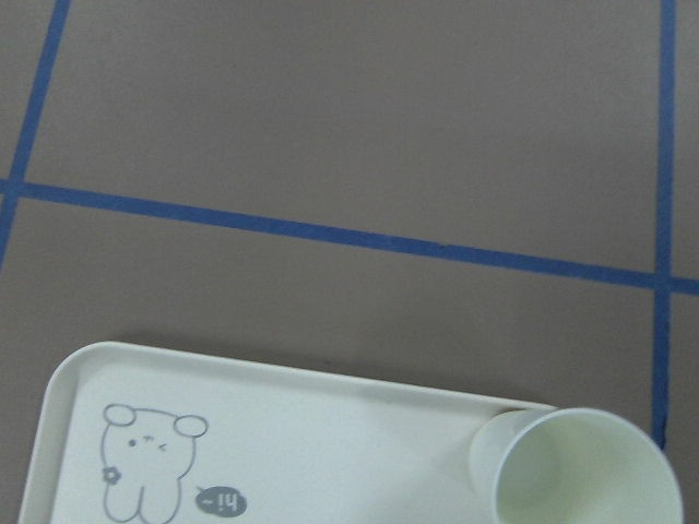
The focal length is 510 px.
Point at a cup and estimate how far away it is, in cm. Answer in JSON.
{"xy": [579, 464], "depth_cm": 26.7}
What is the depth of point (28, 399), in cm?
29.5
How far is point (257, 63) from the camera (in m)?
0.330
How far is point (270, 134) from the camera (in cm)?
32.2
